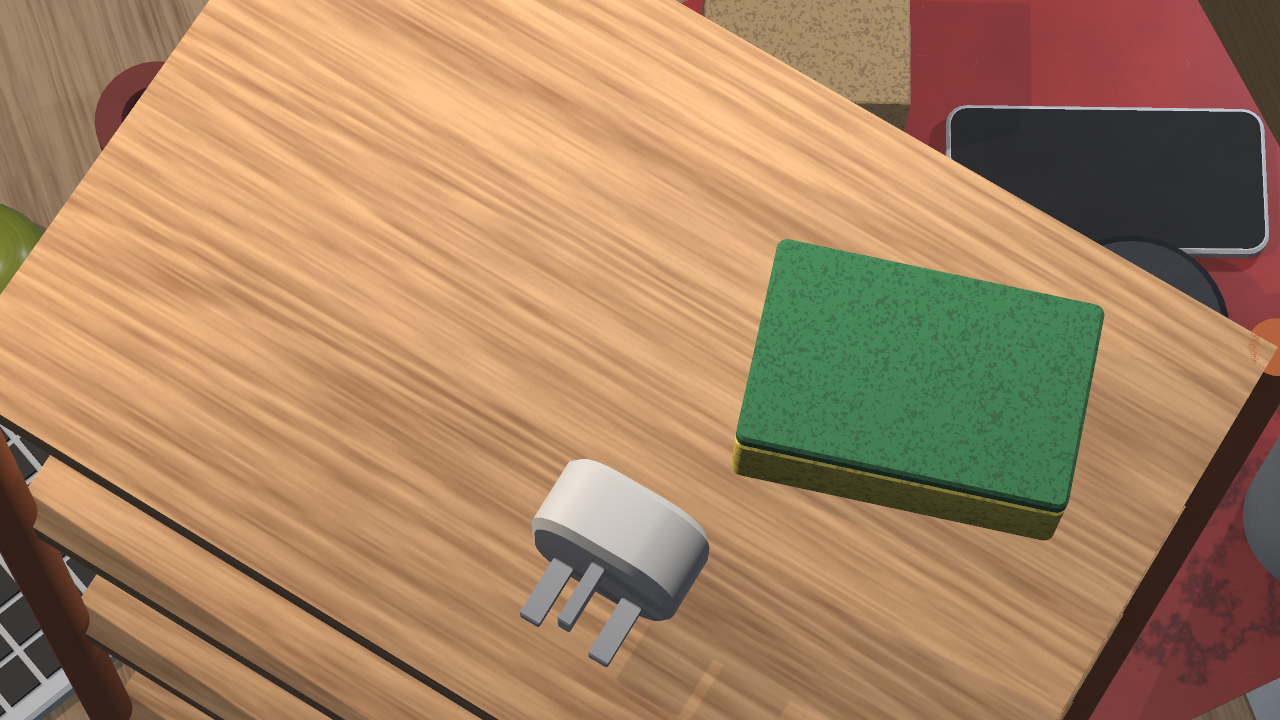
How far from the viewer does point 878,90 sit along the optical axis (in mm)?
1668

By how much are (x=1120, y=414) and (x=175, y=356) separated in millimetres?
270

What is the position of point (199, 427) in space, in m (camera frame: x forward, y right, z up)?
(1.086, -0.125, -0.019)

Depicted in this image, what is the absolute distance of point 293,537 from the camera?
42.39 inches

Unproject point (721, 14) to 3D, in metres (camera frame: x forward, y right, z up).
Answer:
(1.677, 0.036, 0.151)

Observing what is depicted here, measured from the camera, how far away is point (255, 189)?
43.64 inches

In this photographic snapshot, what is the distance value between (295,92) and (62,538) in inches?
7.49

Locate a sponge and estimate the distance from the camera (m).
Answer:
(918, 390), 1.056 m

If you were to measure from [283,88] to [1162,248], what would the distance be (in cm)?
66.6

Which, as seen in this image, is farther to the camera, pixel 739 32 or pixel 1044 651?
pixel 739 32

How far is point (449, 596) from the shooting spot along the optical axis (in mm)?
1072

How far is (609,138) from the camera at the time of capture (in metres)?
1.115

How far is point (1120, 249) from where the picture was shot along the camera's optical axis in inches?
66.63

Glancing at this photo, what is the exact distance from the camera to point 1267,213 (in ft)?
5.672

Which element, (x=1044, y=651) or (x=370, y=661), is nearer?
(x=1044, y=651)

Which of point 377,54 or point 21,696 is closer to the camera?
point 377,54

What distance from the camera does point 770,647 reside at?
1.070 meters

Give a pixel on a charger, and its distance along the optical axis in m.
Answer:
(613, 552), 1.032 m

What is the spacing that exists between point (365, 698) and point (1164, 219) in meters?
0.632
